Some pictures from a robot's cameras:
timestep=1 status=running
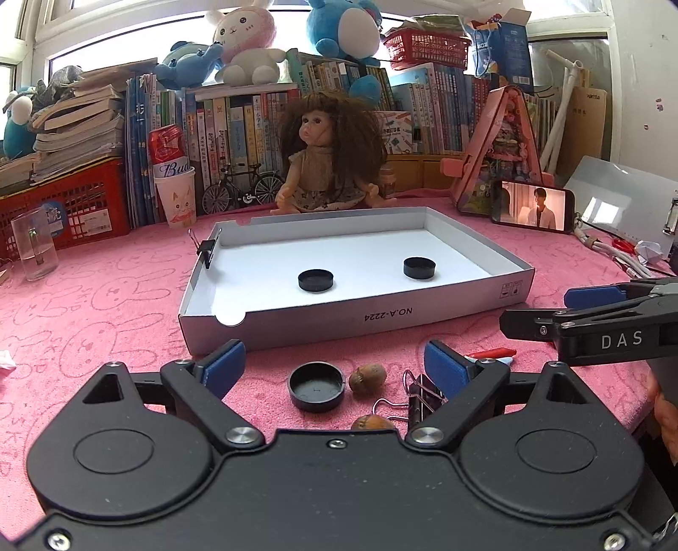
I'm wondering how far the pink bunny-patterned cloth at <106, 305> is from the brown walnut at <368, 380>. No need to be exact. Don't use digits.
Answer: twenty-eight centimetres
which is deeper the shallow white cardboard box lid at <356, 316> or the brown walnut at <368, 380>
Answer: the shallow white cardboard box lid
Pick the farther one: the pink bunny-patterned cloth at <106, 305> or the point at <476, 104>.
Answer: the point at <476, 104>
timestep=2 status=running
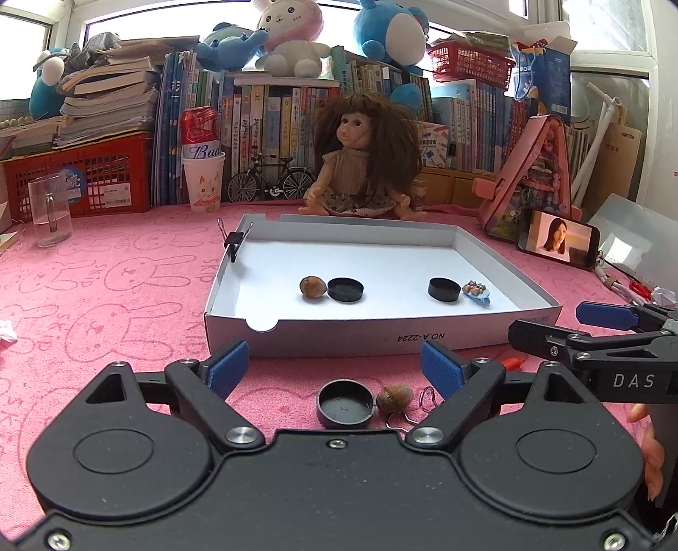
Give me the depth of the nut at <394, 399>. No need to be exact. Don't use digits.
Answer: seventeen centimetres
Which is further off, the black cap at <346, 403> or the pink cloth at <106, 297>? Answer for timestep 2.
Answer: the pink cloth
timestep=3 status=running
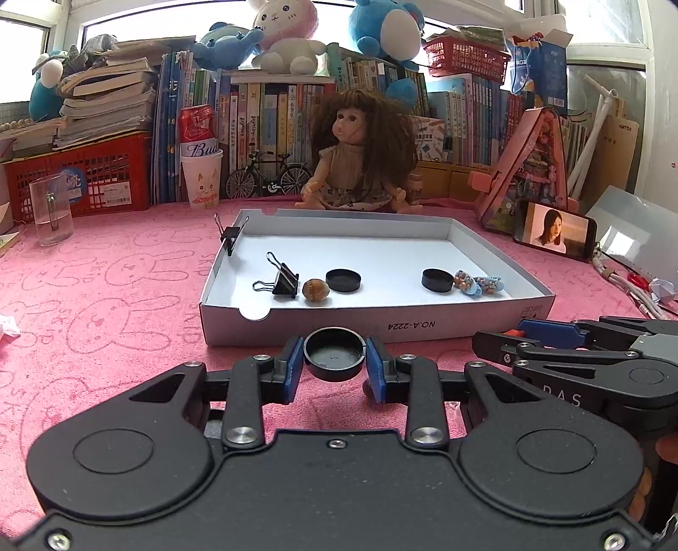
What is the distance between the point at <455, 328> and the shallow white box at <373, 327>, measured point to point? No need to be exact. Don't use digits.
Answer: seven centimetres
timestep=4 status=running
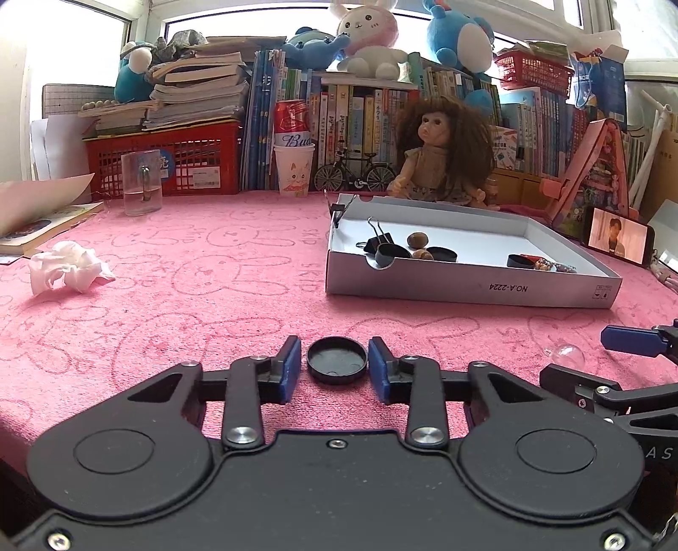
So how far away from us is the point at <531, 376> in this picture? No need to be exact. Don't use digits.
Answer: sixteen centimetres
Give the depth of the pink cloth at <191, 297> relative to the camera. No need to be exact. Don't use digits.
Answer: twenty-two centimetres
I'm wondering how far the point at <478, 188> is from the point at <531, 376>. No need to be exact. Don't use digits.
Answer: forty-six centimetres
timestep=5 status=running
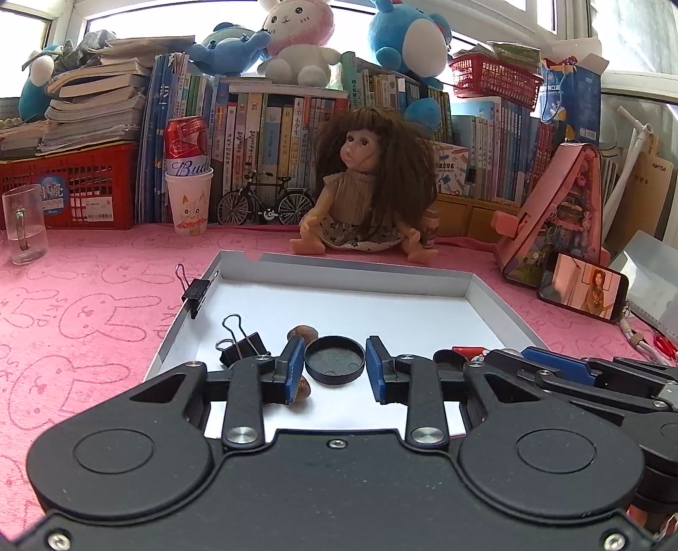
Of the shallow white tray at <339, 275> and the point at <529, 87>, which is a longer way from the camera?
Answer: the point at <529, 87>
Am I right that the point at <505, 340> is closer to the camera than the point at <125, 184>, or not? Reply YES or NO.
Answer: YES
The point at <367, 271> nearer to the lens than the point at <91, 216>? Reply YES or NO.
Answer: YES
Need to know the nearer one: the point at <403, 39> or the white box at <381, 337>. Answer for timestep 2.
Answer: the white box at <381, 337>
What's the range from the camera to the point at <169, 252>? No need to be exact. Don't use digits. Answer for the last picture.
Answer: thirty-nine centimetres
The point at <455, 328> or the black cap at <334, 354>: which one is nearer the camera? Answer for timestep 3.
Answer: the black cap at <334, 354>
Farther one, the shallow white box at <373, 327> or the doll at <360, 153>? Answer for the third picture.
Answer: the doll
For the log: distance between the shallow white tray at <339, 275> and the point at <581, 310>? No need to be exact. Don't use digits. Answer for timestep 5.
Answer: thirty-eight centimetres
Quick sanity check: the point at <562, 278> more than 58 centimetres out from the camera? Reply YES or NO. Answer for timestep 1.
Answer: NO
